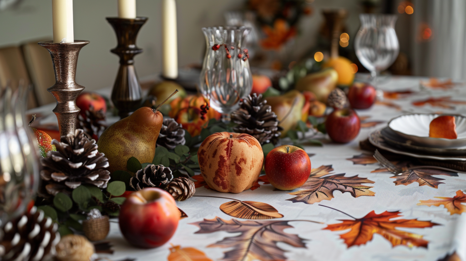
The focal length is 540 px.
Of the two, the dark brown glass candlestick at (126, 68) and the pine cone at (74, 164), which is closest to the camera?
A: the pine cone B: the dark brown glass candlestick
A
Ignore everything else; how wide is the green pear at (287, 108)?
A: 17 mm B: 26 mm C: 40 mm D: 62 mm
D
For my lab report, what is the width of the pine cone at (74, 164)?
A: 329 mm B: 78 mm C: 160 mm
B
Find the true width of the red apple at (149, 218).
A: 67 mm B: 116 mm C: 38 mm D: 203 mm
A
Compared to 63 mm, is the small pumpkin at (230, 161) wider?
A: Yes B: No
A
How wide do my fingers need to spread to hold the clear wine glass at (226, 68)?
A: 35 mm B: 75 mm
B
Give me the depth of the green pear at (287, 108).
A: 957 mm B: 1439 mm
A
